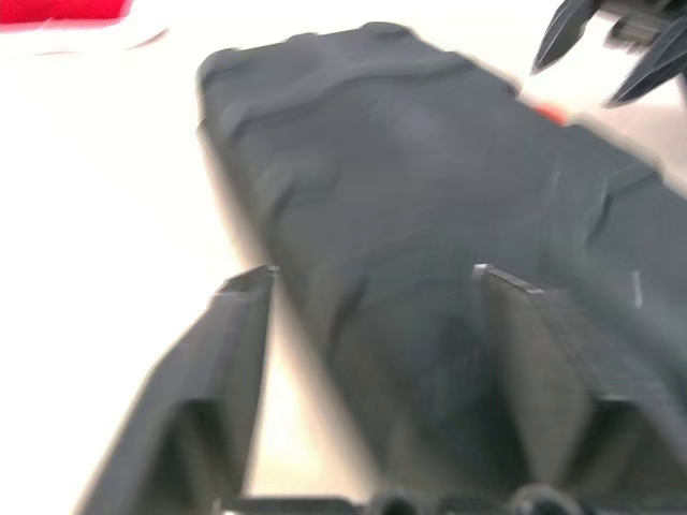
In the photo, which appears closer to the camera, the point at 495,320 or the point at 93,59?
the point at 495,320

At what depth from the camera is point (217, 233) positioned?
0.685ft

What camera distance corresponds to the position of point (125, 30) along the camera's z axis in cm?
36.8

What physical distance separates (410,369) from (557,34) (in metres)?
0.237

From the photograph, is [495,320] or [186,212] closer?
[495,320]

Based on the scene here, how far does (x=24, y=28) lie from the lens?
350 millimetres

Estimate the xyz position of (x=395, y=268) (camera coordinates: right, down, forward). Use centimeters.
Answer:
(1.3, 0.2, 10.6)

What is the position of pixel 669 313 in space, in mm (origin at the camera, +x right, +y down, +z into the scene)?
(80, 13, 103)

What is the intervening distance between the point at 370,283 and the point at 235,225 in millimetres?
127

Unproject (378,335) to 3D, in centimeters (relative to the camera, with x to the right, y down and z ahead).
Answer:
(0.8, 1.7, 9.6)

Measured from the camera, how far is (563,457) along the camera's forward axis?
0.064 metres

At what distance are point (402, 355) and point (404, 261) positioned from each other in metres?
0.026

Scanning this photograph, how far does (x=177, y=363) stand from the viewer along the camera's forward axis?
0.204 feet

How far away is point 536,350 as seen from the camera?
71 millimetres

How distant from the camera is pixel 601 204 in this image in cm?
12.6

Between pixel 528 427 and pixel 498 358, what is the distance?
1.7 centimetres

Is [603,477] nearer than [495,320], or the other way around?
[603,477]

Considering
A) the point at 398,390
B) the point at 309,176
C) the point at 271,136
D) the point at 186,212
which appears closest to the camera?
the point at 398,390

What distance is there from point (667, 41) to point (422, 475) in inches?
9.21

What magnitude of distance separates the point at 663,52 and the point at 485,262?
7.06 inches

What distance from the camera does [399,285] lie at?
0.103 meters

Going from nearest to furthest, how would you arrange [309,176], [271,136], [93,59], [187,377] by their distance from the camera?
[187,377] < [309,176] < [271,136] < [93,59]

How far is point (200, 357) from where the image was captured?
63mm
